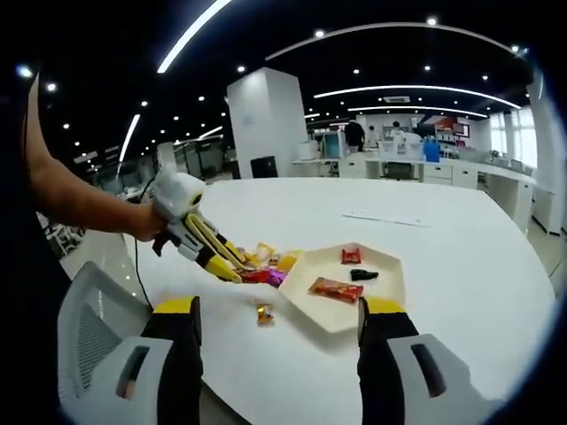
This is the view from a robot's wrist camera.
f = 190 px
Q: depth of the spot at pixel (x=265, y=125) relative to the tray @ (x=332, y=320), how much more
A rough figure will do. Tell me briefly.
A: Around 262 centimetres, I think.
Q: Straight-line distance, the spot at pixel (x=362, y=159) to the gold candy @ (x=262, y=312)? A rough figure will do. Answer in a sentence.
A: The distance is about 241 centimetres.
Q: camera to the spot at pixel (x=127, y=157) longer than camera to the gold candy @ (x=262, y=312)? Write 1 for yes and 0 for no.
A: 1
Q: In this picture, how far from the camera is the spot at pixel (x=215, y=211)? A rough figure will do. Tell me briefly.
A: Somewhere near 88 centimetres.
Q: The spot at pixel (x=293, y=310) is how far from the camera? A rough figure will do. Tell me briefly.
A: 27 centimetres from the camera.
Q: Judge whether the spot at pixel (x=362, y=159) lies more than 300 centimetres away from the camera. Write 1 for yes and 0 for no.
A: 0
